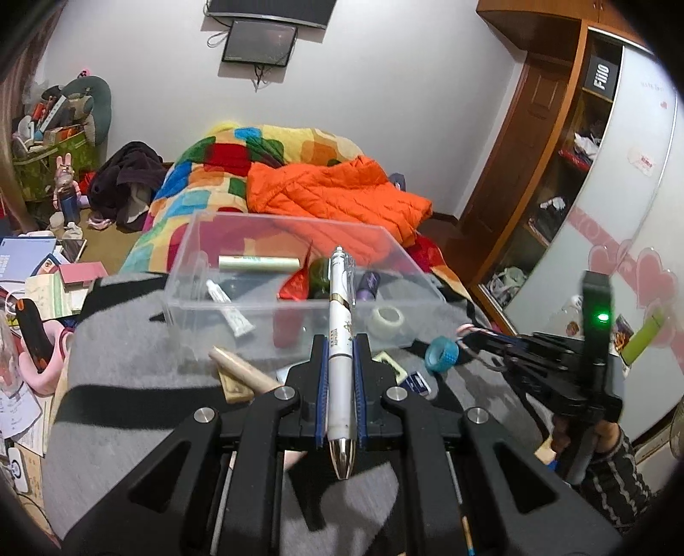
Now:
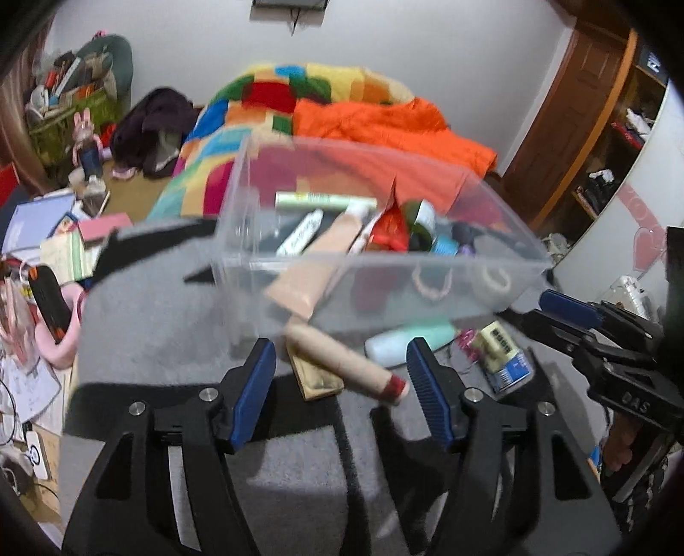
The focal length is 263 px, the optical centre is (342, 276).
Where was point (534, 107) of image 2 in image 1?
[487, 147]
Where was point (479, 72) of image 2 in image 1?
[431, 119]
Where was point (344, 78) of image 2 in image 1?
[296, 139]
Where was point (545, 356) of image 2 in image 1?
[454, 378]
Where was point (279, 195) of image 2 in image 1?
[221, 257]
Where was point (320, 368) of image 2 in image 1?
[236, 380]
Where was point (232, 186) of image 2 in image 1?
[181, 251]
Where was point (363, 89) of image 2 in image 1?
[313, 149]
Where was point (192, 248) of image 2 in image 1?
[155, 297]
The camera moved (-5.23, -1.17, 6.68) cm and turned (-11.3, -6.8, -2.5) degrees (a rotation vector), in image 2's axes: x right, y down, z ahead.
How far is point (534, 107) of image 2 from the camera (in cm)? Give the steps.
Match in image 1: (487, 147)
Lens distortion: too large to triangulate
Depth ≈ 147.5 cm
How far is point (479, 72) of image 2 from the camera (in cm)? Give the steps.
Match in image 1: (431, 119)
Lens distortion: too large to triangulate
Depth ≈ 128.0 cm
